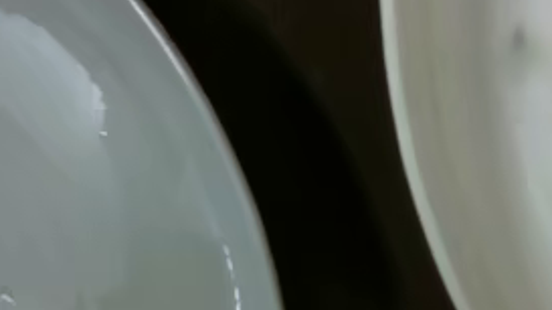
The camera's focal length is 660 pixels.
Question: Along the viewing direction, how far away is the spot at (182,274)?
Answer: 11.2 cm from the camera.

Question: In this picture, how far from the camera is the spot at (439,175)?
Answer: The spot at (439,175) sits about 8.4 cm away.

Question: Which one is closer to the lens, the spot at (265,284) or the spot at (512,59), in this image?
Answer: The spot at (512,59), it seems.

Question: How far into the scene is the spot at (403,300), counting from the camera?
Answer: I'd estimate 10.5 cm.

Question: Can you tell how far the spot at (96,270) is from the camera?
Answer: Close to 11.6 cm.

